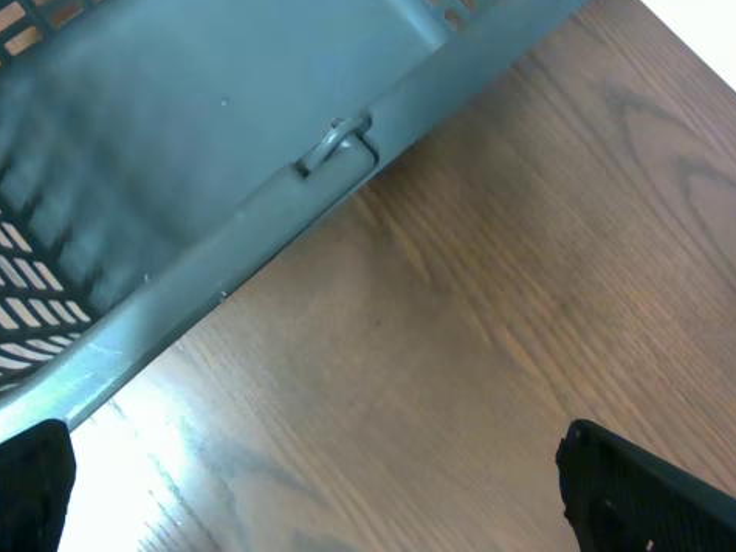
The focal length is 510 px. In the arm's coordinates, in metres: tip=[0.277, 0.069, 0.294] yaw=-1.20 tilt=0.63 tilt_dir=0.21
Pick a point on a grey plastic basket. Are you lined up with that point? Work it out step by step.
Grey plastic basket: at (62, 193)
Going straight down, the gripper lands at: (264, 381)
Offset right in the picture ≈ -0.158 m
Offset up in the picture ≈ 0.141 m
Picture right, in the arm's axes = (cos(yaw), sin(yaw)) = (cos(-1.20), sin(-1.20)) = (0.362, -0.932)
Picture up, in the arm's axes = (-sin(yaw), cos(yaw)) = (0.932, 0.362)
Move = offset right × picture right + offset up × picture up = -0.158 × (0.362, -0.932) + 0.141 × (0.932, 0.362) = (0.074, 0.198) m
Goal = tip + move = (0.277, 0.069) + (0.074, 0.198) = (0.351, 0.267) m
Length of the move = √(0.074² + 0.198²) = 0.211 m
Lined up (within 0.02 m)? 0.211 ≥ 0.02, so no
